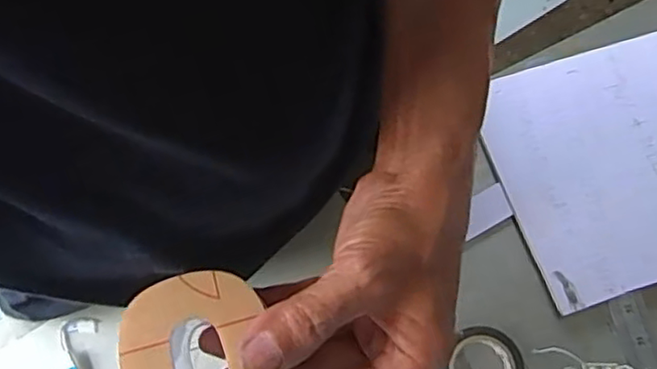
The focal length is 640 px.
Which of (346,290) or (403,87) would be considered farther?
(403,87)

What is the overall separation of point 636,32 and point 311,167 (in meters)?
0.371

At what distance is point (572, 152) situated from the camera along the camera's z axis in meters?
0.522

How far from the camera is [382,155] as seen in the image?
1.042 feet

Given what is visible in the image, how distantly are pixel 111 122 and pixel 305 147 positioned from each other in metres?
0.119

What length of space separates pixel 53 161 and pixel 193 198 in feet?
0.228

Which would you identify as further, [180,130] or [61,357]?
[61,357]

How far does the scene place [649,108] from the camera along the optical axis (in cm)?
53.2

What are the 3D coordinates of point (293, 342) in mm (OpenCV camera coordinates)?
(-14, 64, 257)

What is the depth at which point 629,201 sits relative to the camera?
0.504 m

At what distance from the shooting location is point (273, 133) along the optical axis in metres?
0.319

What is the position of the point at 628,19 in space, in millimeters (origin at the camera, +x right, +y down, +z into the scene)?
(269, -148, 576)

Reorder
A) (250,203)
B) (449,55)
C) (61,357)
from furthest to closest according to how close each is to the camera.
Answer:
(61,357)
(250,203)
(449,55)

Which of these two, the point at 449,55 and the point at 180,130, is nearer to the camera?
the point at 180,130

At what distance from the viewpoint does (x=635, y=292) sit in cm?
48.6

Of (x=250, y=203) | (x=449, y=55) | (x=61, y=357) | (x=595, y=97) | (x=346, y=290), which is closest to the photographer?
(x=346, y=290)

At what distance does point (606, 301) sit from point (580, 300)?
21mm

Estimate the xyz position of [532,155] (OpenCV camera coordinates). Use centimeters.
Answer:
(16.7, -2.4, 52.2)

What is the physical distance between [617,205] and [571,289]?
8.0cm

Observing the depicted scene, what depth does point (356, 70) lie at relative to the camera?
1.202ft

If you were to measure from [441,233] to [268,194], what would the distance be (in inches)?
4.19

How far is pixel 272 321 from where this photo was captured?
0.858 ft

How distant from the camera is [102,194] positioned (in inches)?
11.16
